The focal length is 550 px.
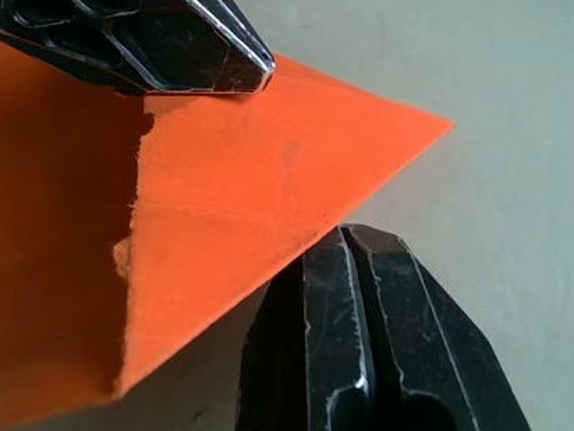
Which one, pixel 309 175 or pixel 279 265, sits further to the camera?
pixel 309 175

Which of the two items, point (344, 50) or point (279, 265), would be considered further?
point (344, 50)

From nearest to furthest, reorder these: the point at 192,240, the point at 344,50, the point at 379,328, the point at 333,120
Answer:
the point at 379,328 → the point at 192,240 → the point at 333,120 → the point at 344,50

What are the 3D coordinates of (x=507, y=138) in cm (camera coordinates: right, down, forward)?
(5.2, -1.8, 12.6)

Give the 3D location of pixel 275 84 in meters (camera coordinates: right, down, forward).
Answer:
(-0.002, -0.027, 0.111)

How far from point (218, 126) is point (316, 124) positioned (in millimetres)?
20

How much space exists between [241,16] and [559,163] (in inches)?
3.12

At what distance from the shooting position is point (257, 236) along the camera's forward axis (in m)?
0.08

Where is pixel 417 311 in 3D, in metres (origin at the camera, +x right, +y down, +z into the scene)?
(0.016, 0.012, 0.069)

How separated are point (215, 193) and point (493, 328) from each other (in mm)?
60

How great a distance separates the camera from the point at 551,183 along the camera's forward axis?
4.73 inches

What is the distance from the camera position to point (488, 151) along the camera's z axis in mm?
124

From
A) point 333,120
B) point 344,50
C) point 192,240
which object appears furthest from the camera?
point 344,50

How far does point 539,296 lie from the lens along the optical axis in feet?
0.36

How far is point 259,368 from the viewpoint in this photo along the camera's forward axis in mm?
65

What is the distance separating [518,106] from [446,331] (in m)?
0.08

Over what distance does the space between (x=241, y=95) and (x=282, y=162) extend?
16 millimetres

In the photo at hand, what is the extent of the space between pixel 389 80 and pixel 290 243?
0.07m

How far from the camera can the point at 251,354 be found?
0.221 feet

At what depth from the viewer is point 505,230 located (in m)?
0.12

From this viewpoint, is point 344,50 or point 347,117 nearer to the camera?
point 347,117

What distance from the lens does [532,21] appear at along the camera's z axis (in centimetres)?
14.1

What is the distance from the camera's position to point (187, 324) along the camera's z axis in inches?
2.95
